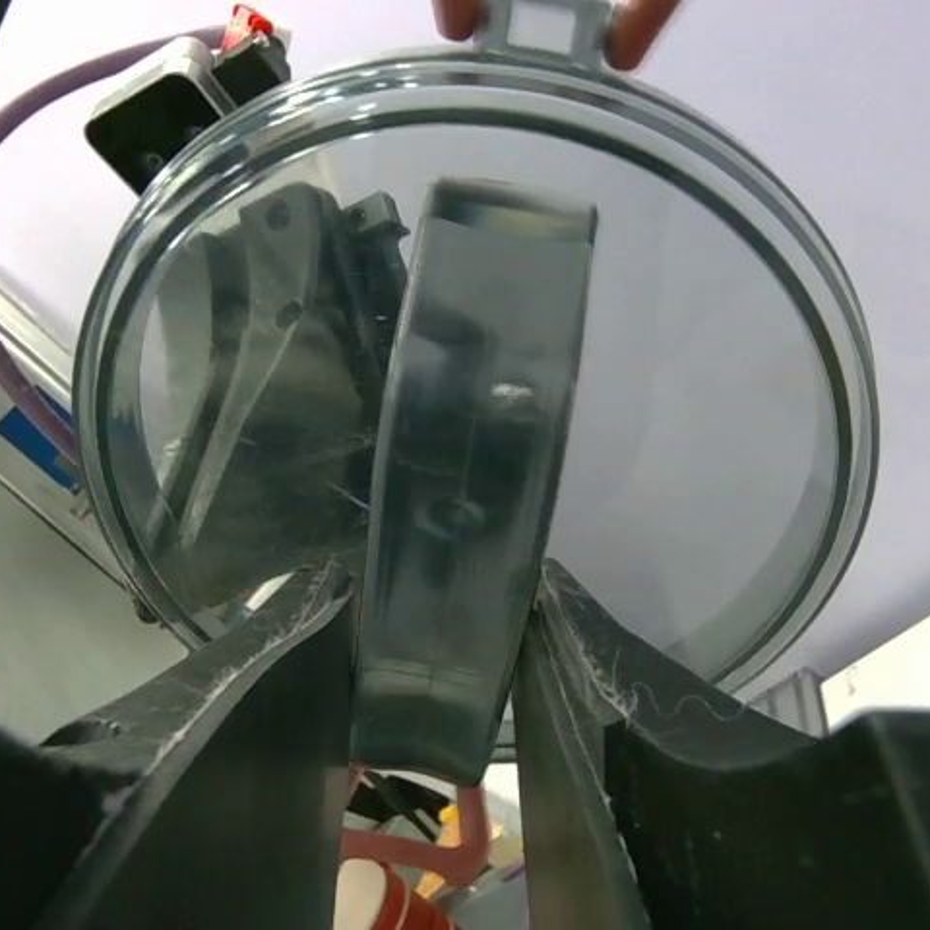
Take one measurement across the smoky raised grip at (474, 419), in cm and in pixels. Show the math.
Actual span ≈ 8.3 cm
Edge pixels: (418, 770), (511, 195)
Span in the image = √((511 − 418)² + (770 − 195)²) = 582 px
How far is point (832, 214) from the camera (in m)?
0.612
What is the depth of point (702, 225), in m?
0.125
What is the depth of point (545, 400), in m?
0.106
